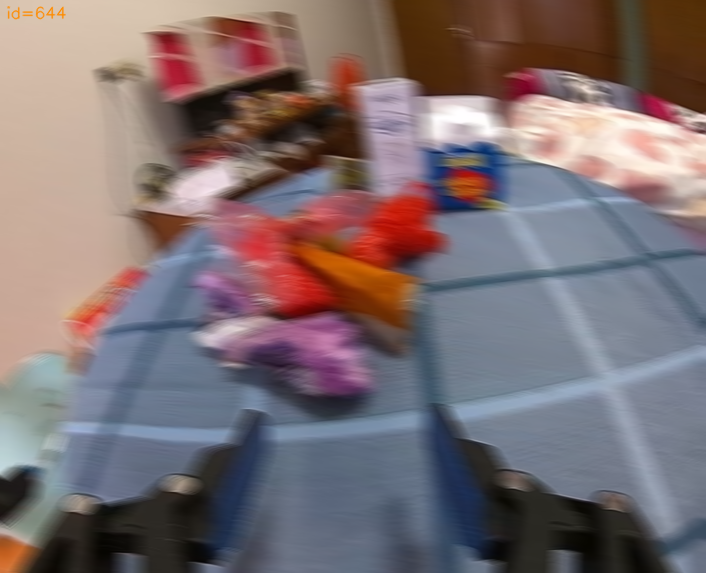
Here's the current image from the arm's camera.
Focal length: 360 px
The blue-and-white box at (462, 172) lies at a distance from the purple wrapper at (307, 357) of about twenty-four centimetres.
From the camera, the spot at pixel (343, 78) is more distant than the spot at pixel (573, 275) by one hundred fifty-seven centimetres.
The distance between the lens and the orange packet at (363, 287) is twenty-one centimetres.
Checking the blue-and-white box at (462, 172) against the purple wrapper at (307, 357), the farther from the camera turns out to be the blue-and-white box.
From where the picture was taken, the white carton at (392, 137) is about thirty-three centimetres away.
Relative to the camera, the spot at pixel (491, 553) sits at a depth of six centimetres.
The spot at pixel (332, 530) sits thirteen centimetres from the camera.
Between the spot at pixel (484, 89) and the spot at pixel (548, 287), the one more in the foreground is the spot at pixel (548, 287).
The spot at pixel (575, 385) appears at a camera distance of seventeen centimetres.
